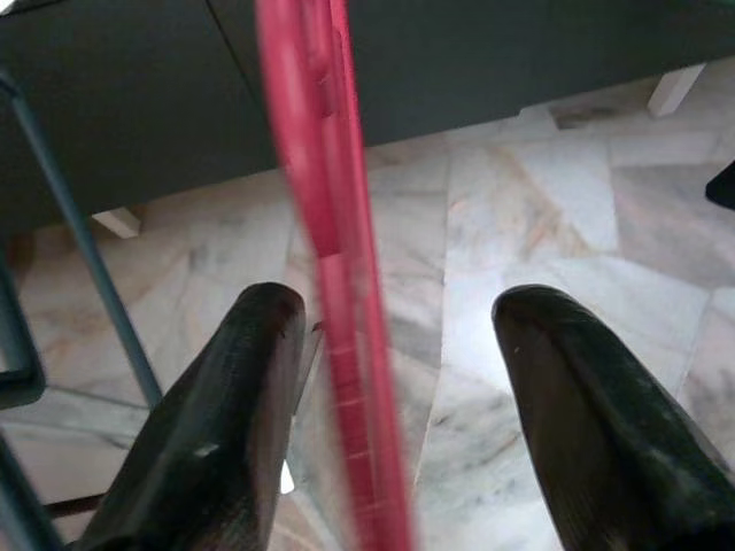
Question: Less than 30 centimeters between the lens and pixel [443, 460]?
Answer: No

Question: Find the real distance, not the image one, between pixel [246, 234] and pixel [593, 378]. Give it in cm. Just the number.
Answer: 93.3

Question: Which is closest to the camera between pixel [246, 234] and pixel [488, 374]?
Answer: pixel [488, 374]

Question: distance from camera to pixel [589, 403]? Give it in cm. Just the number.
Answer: 6.3

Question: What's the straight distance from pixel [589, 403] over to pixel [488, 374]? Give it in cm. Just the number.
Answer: 74.7

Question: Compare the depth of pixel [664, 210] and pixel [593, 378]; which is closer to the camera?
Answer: pixel [593, 378]

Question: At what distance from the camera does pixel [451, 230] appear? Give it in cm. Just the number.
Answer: 89.2

